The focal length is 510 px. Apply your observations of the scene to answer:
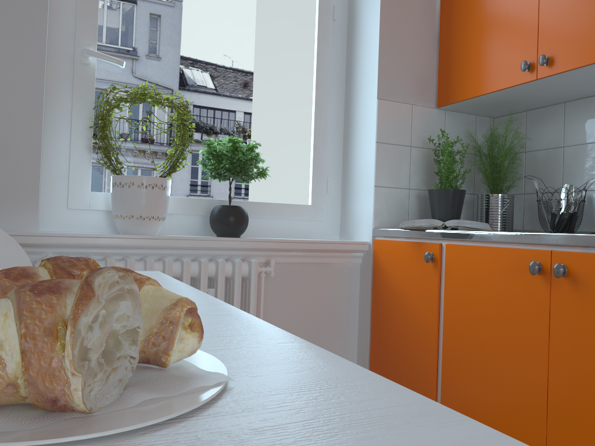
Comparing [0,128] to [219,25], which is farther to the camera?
[219,25]

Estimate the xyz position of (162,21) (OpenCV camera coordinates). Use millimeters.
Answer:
(-480, -785, 2066)

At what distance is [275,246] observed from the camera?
6.63 feet

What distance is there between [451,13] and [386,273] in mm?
1173

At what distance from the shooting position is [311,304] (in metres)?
2.15

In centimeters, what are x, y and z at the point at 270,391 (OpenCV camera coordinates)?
(-1, 8, 25)

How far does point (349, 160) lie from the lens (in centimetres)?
237

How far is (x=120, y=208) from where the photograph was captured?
1818 mm

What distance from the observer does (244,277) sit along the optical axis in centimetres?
196

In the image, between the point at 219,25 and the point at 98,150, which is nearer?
the point at 98,150

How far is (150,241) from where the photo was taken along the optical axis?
1.82 m

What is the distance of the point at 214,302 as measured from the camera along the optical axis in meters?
0.52

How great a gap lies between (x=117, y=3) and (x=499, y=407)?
1.95 m

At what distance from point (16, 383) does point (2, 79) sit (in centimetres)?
177

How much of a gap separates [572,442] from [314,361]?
4.41 ft

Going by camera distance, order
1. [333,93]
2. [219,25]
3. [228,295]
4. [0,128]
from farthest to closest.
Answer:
[333,93]
[219,25]
[228,295]
[0,128]

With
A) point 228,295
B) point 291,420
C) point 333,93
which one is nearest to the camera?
point 291,420

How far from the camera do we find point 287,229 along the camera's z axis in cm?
231

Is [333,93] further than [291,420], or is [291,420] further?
[333,93]

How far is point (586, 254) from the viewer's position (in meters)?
1.31

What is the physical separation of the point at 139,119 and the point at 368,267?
3.67ft

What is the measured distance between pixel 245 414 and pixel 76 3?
2089 millimetres

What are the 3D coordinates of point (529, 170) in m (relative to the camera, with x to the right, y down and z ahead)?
(1.09, -0.21, 2.27)
